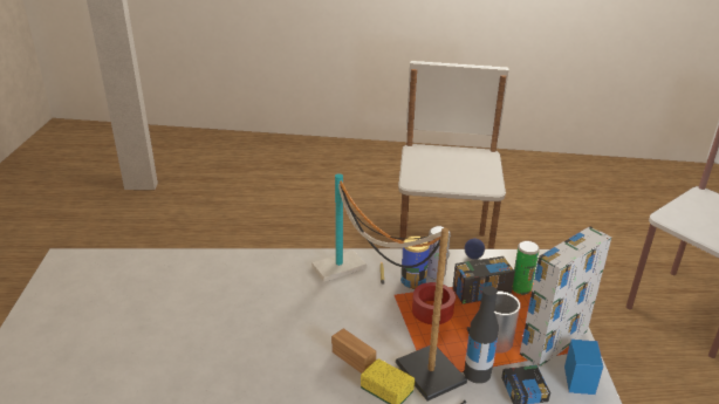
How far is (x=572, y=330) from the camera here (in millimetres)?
1506

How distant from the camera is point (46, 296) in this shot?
1679mm

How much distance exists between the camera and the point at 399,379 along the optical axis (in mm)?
1395

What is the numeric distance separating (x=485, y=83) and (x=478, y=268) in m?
1.433

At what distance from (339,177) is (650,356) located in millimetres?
1665

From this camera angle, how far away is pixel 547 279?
1367 millimetres

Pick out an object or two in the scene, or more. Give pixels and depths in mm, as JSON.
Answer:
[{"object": "can", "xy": [413, 257], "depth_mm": 1657}, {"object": "block", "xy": [353, 350], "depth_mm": 1455}, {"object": "box", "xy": [525, 385], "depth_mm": 1396}, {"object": "bottle", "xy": [483, 339], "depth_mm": 1370}]

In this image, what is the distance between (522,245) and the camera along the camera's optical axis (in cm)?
164.6

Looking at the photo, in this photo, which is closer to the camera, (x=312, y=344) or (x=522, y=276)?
(x=312, y=344)

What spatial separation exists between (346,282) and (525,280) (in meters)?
0.451

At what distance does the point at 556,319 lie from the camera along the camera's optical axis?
1.422 meters

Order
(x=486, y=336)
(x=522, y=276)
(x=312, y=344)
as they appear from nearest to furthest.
(x=486, y=336), (x=312, y=344), (x=522, y=276)

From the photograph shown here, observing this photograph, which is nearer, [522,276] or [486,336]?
[486,336]

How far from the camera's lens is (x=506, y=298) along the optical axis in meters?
1.521

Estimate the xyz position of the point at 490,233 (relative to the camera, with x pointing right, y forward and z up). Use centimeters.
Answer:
(55.1, 283.6, -13.4)

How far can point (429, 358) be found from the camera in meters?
1.439

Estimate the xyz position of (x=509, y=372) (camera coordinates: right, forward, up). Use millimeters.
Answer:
(322, 1428, -366)

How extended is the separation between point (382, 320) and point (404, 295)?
0.106 m
